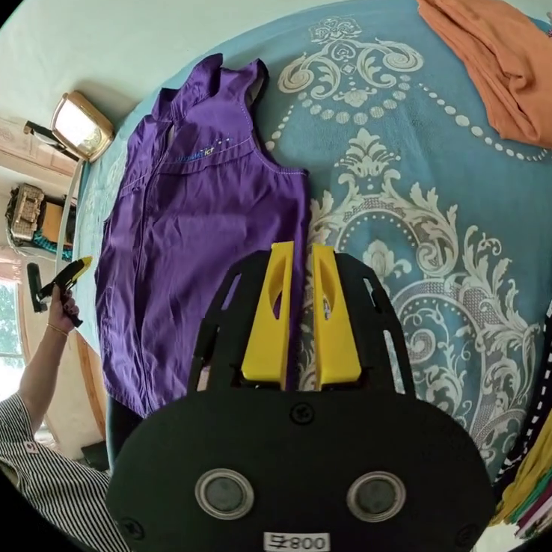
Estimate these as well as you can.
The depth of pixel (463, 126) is 13 cm.
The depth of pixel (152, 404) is 34 cm.
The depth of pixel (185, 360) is 30 cm.
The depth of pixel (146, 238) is 35 cm.
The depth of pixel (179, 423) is 5 cm.
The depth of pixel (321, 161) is 21 cm.
